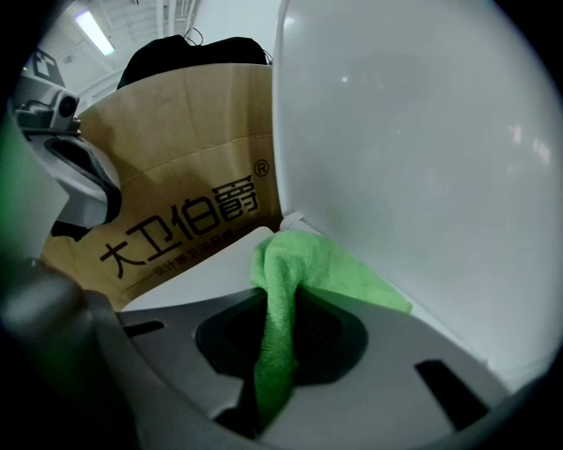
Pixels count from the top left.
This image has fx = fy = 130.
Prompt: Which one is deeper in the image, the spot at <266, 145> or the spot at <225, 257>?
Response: spot at <266, 145>

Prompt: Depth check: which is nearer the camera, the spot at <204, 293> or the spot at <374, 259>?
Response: spot at <374, 259>

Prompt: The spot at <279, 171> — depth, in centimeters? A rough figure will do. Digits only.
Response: 16

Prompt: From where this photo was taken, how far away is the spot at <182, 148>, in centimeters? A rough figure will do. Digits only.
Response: 15

